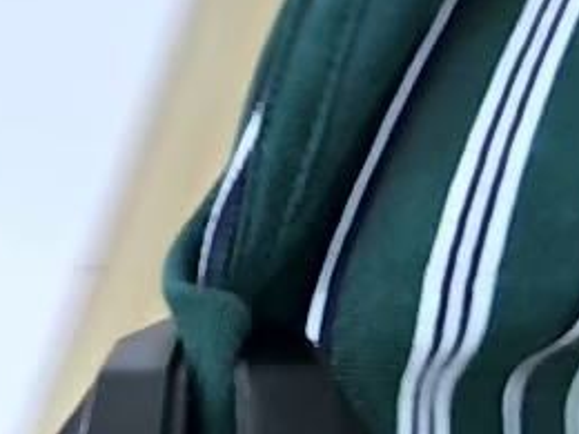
> Camera-to-spot at pixel column 239, row 417 range?
~6.5 centimeters
> Distance between the spot at pixel column 263, row 219 and the spot at pixel column 297, row 381 please
~2.2 centimeters
> What is the true 3D distance from the spot at pixel column 259, row 248 to the spot at pixel column 87, row 403?
~2.9 centimeters
> What's the z-distance of the spot at pixel column 281, row 139 from the camera?
~8.0 centimeters
> I'd like the distance from the camera to the spot at pixel column 87, row 403.
~6.4 centimeters
> Length of the straight line joining the spot at pixel column 136, row 350 and the spot at pixel column 281, row 139?
~3.0 centimeters
